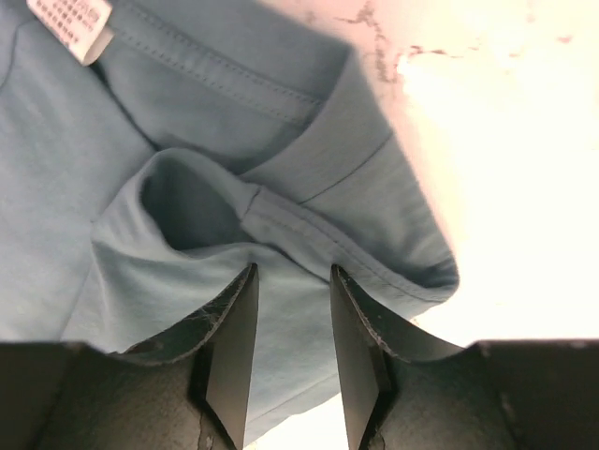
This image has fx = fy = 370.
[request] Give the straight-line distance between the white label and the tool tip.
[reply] 0.115 meters.
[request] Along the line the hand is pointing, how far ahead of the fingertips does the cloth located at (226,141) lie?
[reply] 0.027 meters.
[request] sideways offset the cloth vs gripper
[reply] Left: 0.023 meters.
